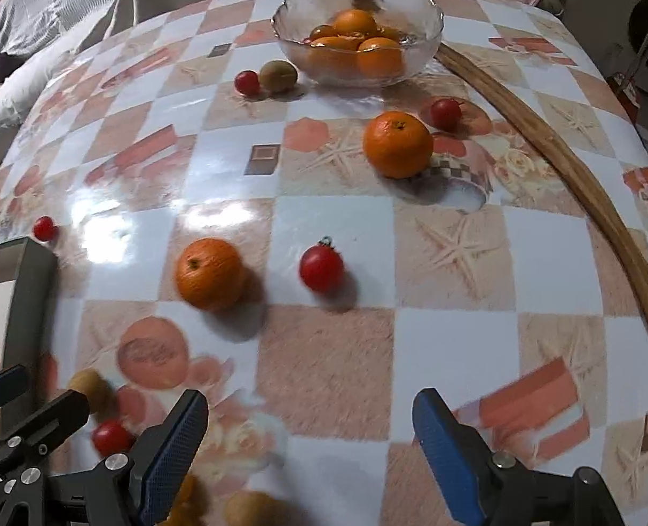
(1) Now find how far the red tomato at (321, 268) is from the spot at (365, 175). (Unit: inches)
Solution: approximately 2.8in
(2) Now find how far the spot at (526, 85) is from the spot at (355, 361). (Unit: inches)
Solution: approximately 10.4in
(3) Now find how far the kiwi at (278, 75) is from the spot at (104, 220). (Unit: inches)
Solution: approximately 6.4in
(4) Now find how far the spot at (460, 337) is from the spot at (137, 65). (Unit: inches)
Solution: approximately 16.4in
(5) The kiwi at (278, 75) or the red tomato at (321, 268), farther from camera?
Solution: the kiwi
